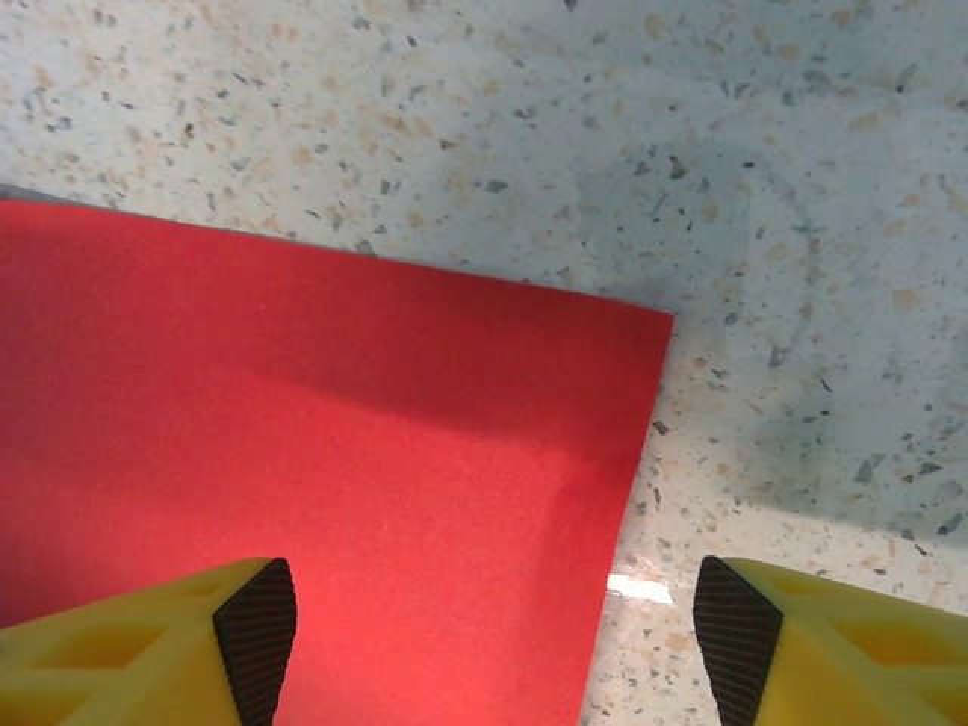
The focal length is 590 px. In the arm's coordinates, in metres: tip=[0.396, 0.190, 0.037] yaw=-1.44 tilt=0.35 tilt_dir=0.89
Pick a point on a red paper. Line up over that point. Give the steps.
Red paper: at (331, 456)
Where the gripper would land: (527, 513)
Gap right in the image ≈ -0.043 m
Gap up in the image ≈ 0.010 m
Image right, in the arm's axes = (cos(yaw), sin(yaw)) = (cos(-1.44), sin(-1.44)) = (0.130, -0.991)
Image up, in the arm's axes = (-sin(yaw), cos(yaw)) = (0.991, 0.130)
Move = gap right * image right + gap up * image up = -0.043 * (0.130, -0.991) + 0.010 * (0.991, 0.130) = (0.004, 0.044) m
Goal = tip + move = (0.396, 0.190) + (0.004, 0.044) = (0.400, 0.234) m
Length of the move = sqrt(0.004^2 + 0.044^2) = 0.044 m
Lined up already (within 0.02 m)? 0.044 >= 0.02, so no
